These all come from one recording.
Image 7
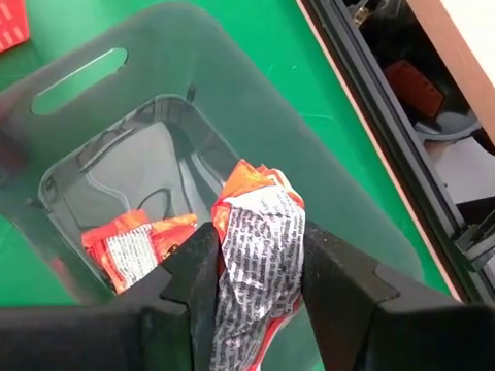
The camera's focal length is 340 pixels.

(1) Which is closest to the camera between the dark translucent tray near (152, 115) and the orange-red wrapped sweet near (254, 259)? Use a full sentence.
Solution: In the comparison between the dark translucent tray near (152, 115) and the orange-red wrapped sweet near (254, 259), the closer to the camera is the orange-red wrapped sweet.
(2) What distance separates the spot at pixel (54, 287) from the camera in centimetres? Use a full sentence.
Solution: From where the picture was taken, the spot at pixel (54, 287) is about 19.3 centimeters away.
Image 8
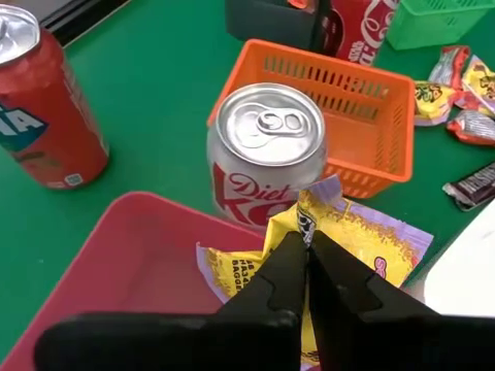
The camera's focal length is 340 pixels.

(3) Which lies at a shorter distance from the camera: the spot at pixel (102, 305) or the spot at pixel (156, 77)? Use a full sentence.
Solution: In this photo, of the spot at pixel (102, 305) and the spot at pixel (156, 77), the one closer to the camera is the spot at pixel (102, 305).
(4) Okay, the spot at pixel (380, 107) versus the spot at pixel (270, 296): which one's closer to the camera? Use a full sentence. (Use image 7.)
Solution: Measured from the camera, the closer of the spot at pixel (380, 107) and the spot at pixel (270, 296) is the spot at pixel (270, 296).
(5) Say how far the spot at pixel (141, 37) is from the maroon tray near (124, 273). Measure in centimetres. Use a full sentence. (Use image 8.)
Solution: The straight-line distance between the spot at pixel (141, 37) and the maroon tray near (124, 273) is 27.6 centimeters.
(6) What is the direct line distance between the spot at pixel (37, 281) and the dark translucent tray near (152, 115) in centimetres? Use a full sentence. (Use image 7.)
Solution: The Euclidean distance from the spot at pixel (37, 281) to the dark translucent tray near (152, 115) measures 13.0 centimeters.
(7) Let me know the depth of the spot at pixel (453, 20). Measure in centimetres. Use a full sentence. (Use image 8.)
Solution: The camera is separated from the spot at pixel (453, 20) by 37.4 centimeters.
